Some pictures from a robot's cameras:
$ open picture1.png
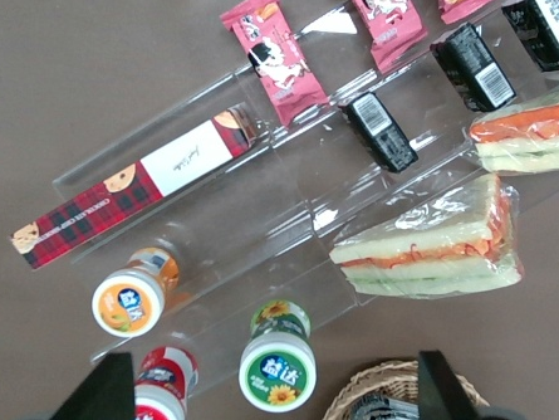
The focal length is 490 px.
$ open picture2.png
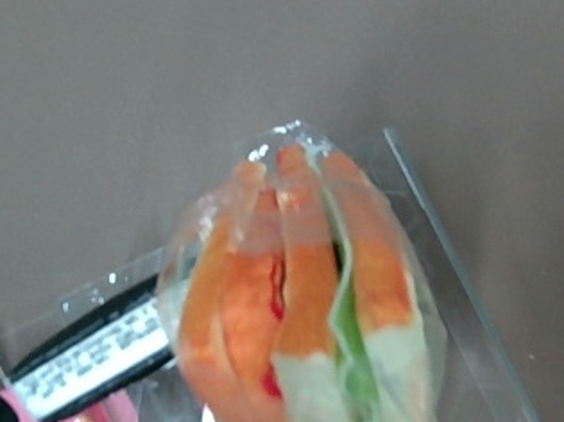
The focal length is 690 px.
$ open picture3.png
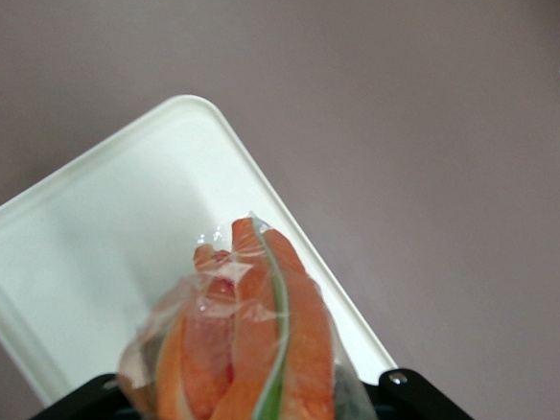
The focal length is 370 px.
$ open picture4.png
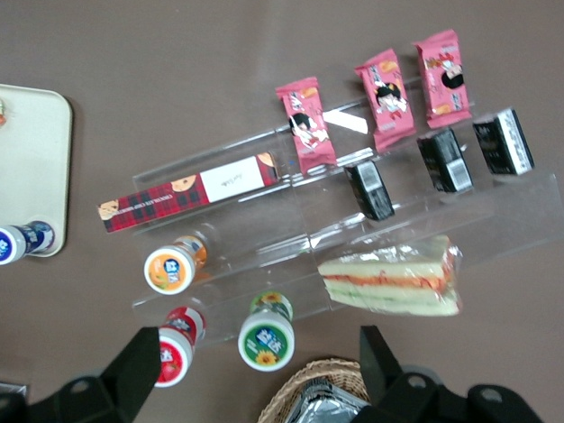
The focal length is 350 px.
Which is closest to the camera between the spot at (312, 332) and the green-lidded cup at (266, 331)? green-lidded cup at (266, 331)
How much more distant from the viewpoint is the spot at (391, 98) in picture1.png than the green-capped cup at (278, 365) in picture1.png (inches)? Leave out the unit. 6.8
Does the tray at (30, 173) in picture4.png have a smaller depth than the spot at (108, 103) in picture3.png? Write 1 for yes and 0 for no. 0
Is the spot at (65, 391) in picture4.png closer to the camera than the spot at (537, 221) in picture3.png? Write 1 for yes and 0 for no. 1
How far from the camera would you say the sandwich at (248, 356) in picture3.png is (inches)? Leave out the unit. 3.8
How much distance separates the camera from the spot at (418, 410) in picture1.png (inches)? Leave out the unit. 5.5
